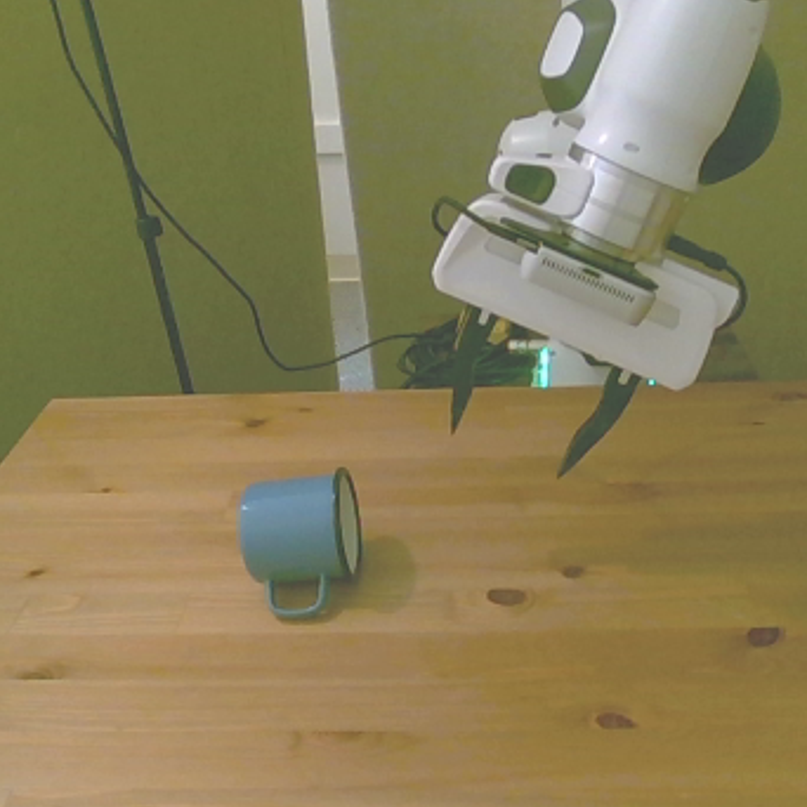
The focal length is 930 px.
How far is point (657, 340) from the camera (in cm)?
63.9
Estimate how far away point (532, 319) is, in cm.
64.8
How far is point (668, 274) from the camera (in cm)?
62.3
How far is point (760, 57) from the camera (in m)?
0.676
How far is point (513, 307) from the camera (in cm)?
64.6
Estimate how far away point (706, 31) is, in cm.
54.5
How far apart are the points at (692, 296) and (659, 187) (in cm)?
8.0
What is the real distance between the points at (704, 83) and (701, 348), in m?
0.170
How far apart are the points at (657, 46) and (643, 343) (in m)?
0.188
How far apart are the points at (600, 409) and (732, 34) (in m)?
0.254
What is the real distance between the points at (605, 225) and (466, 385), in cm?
15.7
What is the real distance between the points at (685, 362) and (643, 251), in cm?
8.6
